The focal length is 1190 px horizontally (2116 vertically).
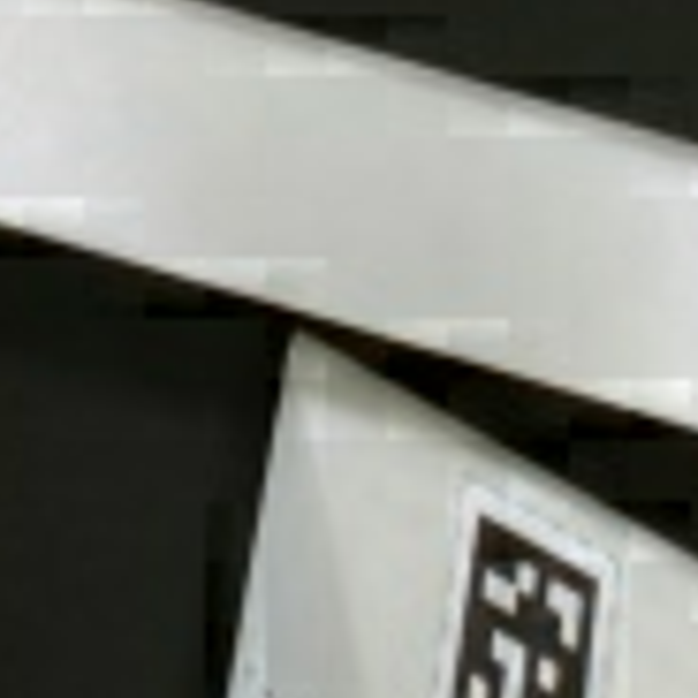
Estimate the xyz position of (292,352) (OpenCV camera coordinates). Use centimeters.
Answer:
(-0.9, 0.0, 18.5)

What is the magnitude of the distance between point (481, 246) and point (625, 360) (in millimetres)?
22

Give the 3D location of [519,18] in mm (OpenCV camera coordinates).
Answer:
(27, -29, 187)

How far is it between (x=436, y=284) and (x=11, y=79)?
59mm

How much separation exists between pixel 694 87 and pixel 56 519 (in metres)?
0.110

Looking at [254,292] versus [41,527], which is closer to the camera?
[254,292]

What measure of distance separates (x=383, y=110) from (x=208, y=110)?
0.023m

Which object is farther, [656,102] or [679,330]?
[656,102]

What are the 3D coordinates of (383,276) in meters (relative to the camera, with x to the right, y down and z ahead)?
(0.005, -0.006, 0.163)

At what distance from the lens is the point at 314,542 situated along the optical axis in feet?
0.594

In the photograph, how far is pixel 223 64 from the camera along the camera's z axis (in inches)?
6.33

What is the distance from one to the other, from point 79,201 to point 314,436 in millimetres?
41

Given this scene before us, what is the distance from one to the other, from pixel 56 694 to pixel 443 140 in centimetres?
8.9

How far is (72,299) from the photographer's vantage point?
19.6cm

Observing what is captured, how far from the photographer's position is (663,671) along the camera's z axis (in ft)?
0.570

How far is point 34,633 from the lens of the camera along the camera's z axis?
0.202 m

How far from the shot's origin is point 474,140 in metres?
0.160

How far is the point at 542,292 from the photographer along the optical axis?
162 millimetres

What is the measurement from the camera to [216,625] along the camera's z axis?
0.200 meters

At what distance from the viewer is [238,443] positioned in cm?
19.6
